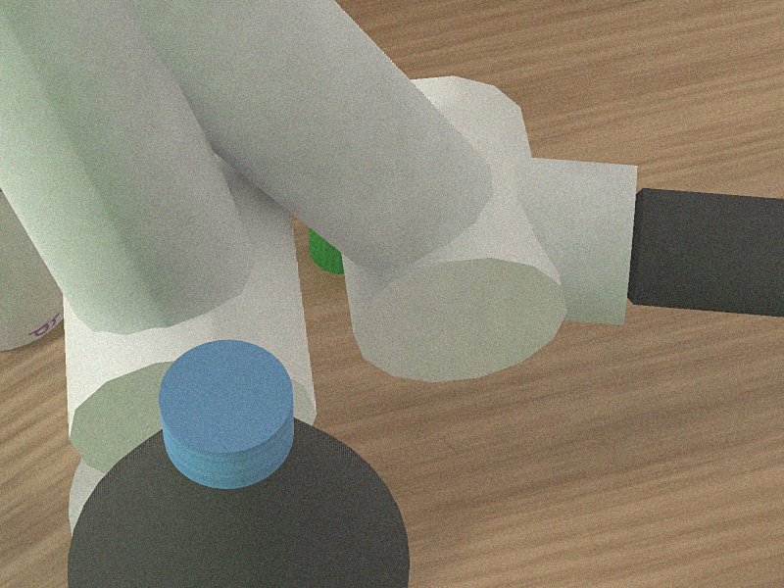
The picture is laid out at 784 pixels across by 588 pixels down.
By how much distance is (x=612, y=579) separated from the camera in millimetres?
747

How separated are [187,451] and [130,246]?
0.449ft

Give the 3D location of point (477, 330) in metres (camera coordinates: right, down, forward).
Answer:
(0.031, 0.013, 0.695)

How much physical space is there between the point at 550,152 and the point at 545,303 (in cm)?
20.0

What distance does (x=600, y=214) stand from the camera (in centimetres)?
68.0

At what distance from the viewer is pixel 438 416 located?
2.588ft

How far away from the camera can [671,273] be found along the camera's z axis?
26.99 inches

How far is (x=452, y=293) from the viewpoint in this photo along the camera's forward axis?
674 millimetres

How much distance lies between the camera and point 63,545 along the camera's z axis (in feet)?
2.457

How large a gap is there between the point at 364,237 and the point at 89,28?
7.08 inches

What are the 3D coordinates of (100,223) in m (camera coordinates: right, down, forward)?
(-0.082, -0.020, 0.534)

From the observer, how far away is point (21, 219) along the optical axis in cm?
55.5

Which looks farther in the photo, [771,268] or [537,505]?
[537,505]

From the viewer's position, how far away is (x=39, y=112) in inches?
19.40

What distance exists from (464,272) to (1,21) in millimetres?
242

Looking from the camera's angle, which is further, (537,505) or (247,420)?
(537,505)

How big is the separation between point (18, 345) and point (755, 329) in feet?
1.032

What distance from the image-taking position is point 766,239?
68.1cm

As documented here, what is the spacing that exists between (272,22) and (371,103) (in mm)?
66

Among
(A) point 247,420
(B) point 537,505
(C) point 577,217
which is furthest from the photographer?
(B) point 537,505

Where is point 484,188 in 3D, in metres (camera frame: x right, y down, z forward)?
(0.033, -0.037, 0.671)

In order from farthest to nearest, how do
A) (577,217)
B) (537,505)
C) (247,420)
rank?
(537,505)
(577,217)
(247,420)
